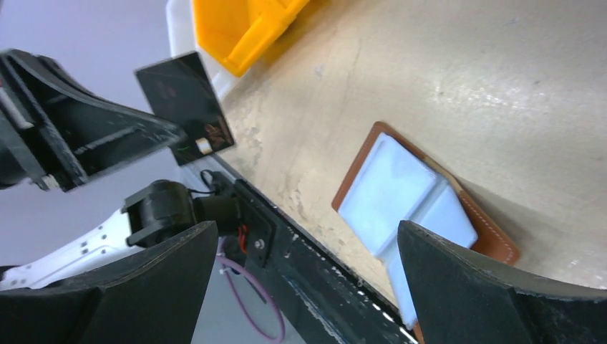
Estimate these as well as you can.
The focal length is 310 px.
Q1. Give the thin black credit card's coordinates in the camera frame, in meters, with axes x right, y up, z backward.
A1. (-0.110, 0.078, -0.251)

